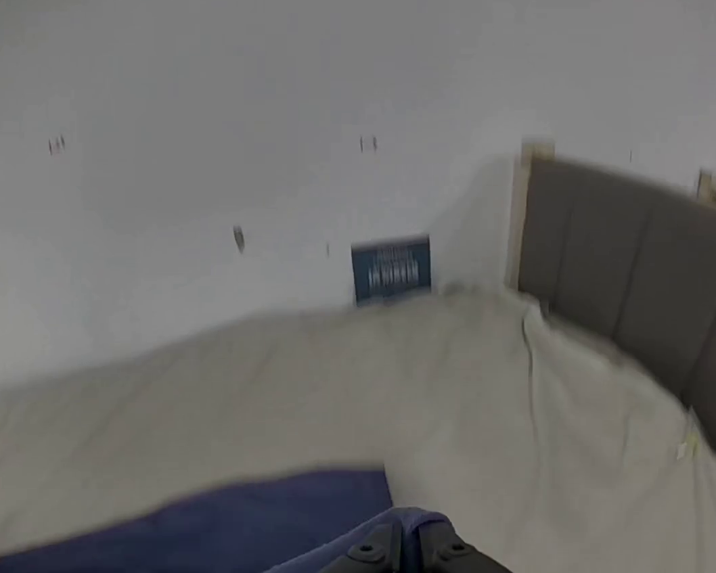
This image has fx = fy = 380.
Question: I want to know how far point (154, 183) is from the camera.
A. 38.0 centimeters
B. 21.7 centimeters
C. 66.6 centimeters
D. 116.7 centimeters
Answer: C.

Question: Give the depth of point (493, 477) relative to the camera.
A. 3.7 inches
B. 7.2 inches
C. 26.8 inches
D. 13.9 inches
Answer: D.

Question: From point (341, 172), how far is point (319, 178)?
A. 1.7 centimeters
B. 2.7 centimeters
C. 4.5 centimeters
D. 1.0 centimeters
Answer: C.

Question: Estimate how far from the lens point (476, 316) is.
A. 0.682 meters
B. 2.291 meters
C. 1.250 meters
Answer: A.

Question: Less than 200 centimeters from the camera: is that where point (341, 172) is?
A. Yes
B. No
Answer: A.

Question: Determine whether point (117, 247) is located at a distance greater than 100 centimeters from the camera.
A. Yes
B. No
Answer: B.

